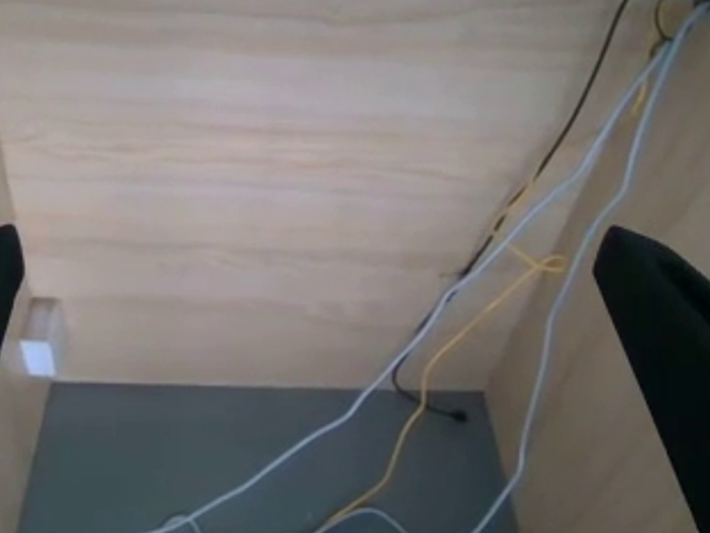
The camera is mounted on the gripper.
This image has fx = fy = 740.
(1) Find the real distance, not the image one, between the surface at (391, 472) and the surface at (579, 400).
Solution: 31.2 cm
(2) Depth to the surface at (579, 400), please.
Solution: 101.9 cm
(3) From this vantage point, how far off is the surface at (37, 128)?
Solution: 84.2 cm
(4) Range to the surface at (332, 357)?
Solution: 120.0 cm
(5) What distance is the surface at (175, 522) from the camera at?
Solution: 106.7 cm
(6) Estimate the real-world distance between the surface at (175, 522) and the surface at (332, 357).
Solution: 34.1 cm
